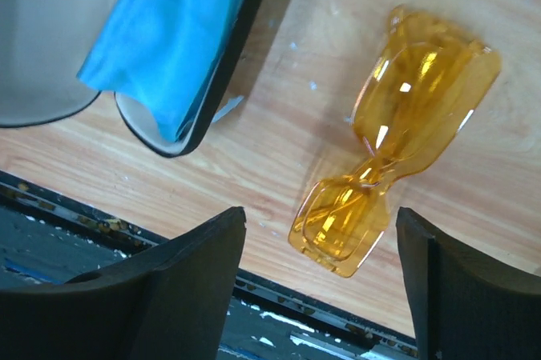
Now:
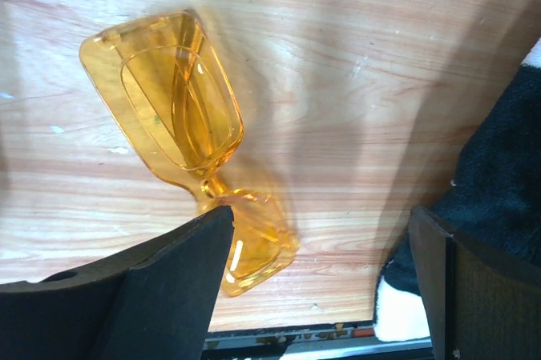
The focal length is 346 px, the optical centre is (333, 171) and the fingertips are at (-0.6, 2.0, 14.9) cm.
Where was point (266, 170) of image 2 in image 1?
[454, 182]
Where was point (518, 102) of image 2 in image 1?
out of view
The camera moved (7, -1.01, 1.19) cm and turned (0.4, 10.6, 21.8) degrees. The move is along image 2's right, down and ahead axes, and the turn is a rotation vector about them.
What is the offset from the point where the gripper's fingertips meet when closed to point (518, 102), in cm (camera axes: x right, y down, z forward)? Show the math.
Match in image 1: out of view, so can't triangulate
Depth by eye ≈ 14.7 cm
Right of the camera ≈ 8.0 cm
Down from the camera ≈ -3.0 cm
From the fingertips = (right, down, depth) − fingertips = (8.0, -3.0, 14.7) − (-0.6, 2.0, 14.9) = (8.6, -5.0, -0.2) cm
If I closed now, would that point be between the fingertips? no
